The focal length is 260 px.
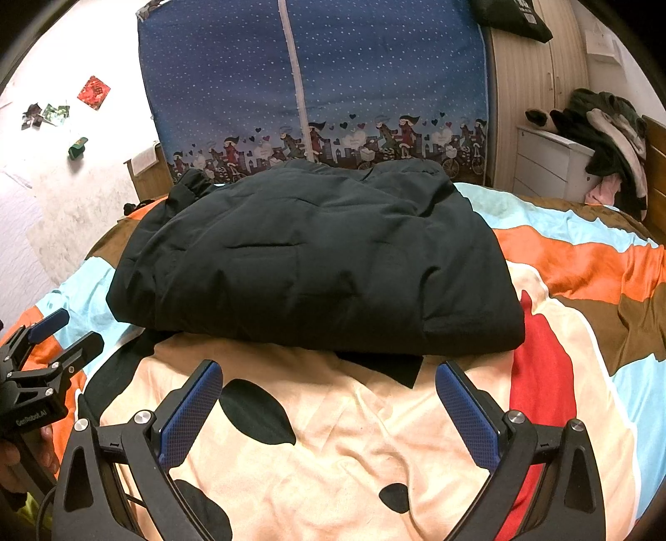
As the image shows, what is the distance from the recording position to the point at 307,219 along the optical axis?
24.1 cm

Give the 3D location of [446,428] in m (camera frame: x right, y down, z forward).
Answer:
(0.095, 0.112, 0.173)

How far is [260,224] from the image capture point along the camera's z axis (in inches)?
9.48

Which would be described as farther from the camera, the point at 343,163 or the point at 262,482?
the point at 343,163

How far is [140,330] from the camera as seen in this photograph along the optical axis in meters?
0.323

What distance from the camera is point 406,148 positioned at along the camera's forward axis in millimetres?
873

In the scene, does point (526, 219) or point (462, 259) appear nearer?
point (462, 259)

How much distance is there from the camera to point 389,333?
8.15 inches

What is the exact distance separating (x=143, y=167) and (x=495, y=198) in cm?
171.0

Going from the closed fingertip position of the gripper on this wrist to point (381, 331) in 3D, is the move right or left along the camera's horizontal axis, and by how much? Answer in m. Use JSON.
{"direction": "right", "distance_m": 0.042}

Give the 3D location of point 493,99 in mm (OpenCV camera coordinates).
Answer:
(706, -831, 703)

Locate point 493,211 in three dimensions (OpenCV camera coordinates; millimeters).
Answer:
(319, -155, 409)

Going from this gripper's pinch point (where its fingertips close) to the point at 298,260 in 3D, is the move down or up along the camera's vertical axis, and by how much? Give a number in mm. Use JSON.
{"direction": "up", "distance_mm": 63}

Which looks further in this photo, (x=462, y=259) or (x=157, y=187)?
(x=157, y=187)

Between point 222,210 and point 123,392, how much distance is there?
274 mm

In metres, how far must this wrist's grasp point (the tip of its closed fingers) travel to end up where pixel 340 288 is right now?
0.086

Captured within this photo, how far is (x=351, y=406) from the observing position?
19.8cm

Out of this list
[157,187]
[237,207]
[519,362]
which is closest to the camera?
[519,362]

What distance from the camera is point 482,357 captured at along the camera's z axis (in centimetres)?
21.3

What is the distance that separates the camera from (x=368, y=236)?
0.226 meters

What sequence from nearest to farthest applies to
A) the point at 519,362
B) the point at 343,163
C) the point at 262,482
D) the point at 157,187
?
the point at 262,482 → the point at 519,362 → the point at 343,163 → the point at 157,187

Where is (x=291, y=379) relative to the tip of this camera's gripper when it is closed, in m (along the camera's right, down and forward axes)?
(-0.039, 0.051, 0.111)

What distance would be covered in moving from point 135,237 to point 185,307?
17.3 centimetres

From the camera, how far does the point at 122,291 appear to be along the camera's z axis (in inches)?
10.11

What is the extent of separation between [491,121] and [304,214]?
113.0 centimetres

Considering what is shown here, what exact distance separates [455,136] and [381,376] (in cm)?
104.8

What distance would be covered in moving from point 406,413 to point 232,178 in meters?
1.159
